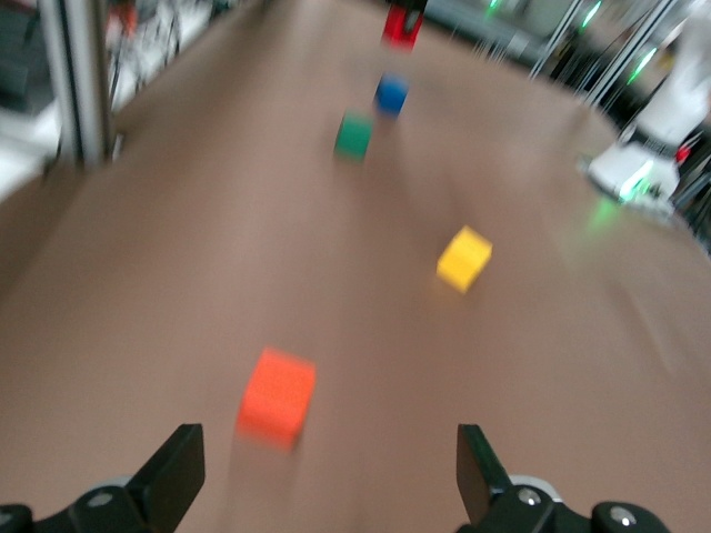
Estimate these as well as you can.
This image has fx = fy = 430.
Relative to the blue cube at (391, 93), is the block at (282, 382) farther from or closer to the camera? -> closer
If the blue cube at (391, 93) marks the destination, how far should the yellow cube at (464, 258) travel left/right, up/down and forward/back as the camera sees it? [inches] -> left by 2.9, up by 13.7, forward by 12.3
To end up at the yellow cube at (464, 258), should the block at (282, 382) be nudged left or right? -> right
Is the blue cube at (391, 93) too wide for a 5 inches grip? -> No.
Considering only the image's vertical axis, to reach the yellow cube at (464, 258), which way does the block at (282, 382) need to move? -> up
